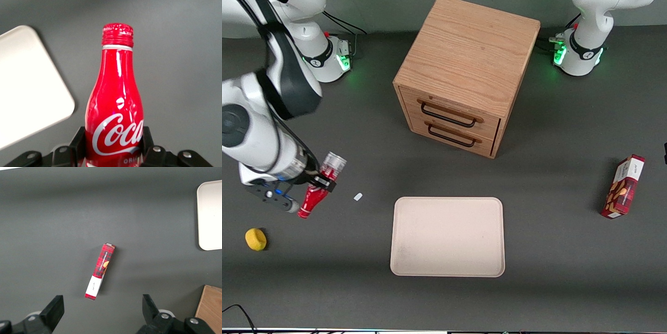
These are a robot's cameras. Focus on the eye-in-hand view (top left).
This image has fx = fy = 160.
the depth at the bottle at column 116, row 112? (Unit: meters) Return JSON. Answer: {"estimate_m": 0.120}
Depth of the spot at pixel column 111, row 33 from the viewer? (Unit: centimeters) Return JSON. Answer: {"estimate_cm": 12.7}
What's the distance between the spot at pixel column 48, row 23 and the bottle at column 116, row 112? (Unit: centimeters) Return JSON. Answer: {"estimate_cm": 38.9}
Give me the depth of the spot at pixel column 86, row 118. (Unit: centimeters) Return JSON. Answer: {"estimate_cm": 13.3}
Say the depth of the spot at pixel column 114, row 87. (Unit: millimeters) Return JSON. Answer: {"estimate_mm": 124}
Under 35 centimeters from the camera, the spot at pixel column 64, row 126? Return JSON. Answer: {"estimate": false}
